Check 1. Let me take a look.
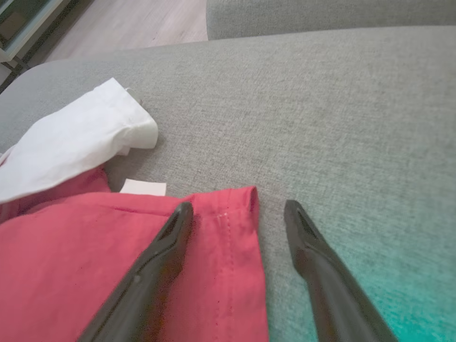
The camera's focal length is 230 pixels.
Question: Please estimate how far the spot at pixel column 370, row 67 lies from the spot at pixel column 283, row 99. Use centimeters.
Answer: 4.9

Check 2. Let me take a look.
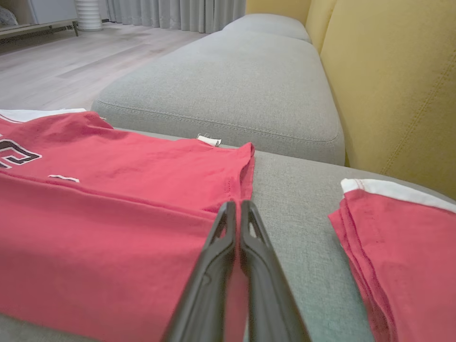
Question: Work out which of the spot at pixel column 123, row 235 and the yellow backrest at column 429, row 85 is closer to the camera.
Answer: spot at pixel column 123, row 235

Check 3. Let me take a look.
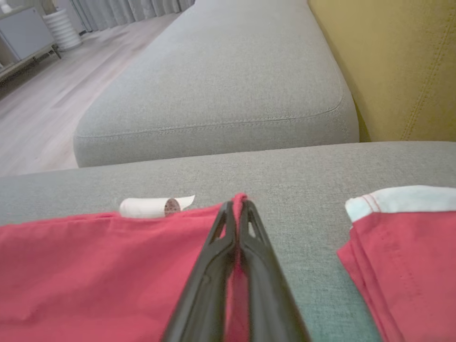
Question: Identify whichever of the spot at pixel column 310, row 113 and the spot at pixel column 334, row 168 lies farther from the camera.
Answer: spot at pixel column 310, row 113

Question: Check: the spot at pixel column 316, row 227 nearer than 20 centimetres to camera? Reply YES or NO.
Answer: YES

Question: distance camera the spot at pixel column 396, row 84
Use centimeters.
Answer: 33.7

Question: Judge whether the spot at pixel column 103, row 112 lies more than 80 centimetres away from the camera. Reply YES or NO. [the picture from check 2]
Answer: NO

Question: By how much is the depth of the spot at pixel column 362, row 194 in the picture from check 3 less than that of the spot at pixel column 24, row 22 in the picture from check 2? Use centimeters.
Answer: 190.3

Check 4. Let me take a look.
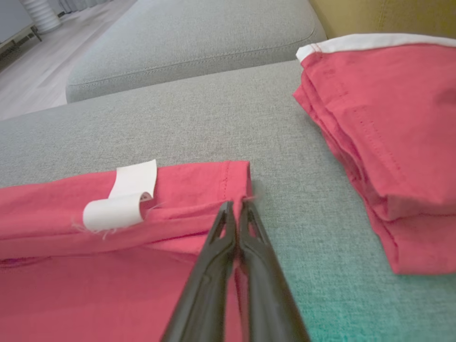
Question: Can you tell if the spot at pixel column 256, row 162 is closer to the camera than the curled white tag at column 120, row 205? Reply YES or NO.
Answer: NO

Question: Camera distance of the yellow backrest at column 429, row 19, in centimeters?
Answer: 32.1

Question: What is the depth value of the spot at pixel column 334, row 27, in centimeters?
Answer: 47.3

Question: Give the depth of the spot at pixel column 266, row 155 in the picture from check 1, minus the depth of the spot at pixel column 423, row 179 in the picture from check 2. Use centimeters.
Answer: -25.8

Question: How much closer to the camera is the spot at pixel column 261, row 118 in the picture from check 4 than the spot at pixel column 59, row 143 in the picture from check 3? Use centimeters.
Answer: 98.0

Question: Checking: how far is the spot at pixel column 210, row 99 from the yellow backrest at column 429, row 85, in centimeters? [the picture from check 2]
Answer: 36.2

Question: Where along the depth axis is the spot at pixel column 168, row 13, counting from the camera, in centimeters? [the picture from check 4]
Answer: 54.3

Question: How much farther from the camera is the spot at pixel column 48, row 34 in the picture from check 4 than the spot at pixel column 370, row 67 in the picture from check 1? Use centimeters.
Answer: 243.8

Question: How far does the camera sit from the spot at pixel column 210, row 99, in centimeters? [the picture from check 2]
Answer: 48.2

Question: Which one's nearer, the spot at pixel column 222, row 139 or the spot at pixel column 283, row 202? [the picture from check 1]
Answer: spot at pixel column 283, row 202

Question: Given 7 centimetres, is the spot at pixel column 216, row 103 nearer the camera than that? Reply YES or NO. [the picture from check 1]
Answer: NO

